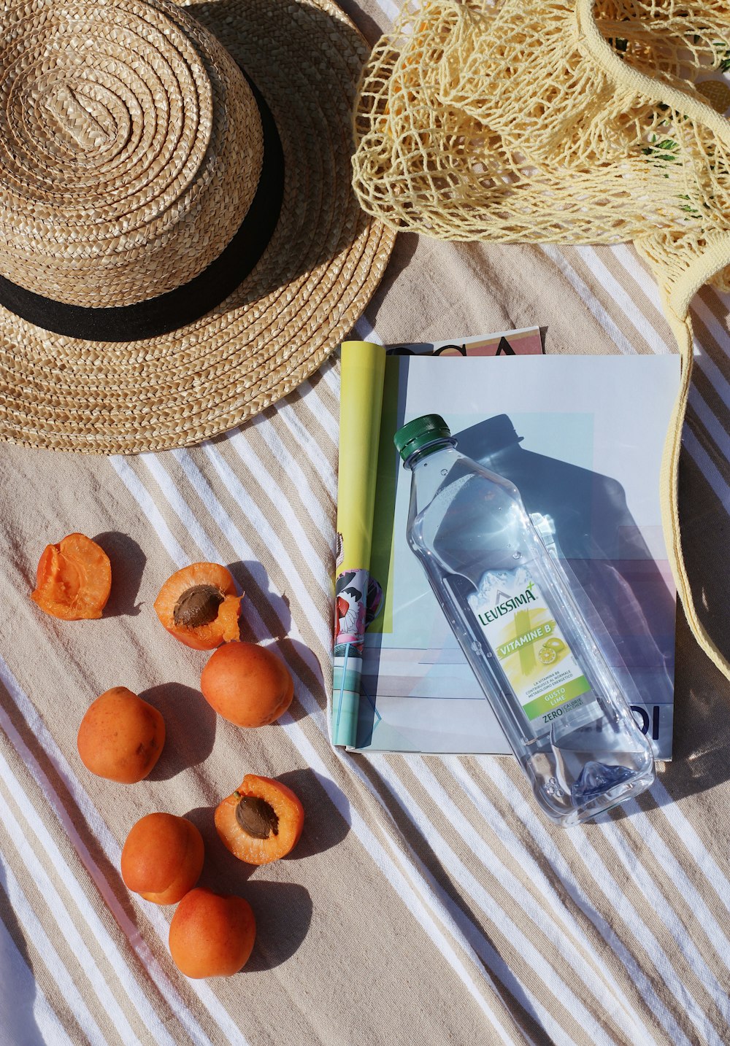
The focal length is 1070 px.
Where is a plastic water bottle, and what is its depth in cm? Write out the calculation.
Pixel: (520, 631)
Edges: (412, 421), (611, 807)
Apparent span = sqrt((611 - 412)**2 + (807 - 421)**2) = 434 px
True span ~ 22.9 cm
Distance = focal length * true span / apparent span = 1070 * 22.9 / 434 = 56.5 cm
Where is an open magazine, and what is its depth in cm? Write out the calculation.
Pixel: (569, 502)
Edges: (431, 750), (588, 358)
Apparent span = sqrt((588 - 431)**2 + (750 - 358)**2) = 422 px
True span ~ 23.3 cm
Distance = focal length * true span / apparent span = 1070 * 23.3 / 422 = 59.1 cm
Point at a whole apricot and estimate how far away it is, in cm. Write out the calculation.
Pixel: (247, 684)
Edges: (205, 667), (290, 703)
Apparent span = sqrt((290 - 205)**2 + (703 - 667)**2) = 92 px
True span ~ 4.9 cm
Distance = focal length * true span / apparent span = 1070 * 4.9 / 92 = 57.0 cm
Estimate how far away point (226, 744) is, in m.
0.597
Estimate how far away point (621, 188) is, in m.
0.580
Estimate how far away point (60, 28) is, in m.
0.509
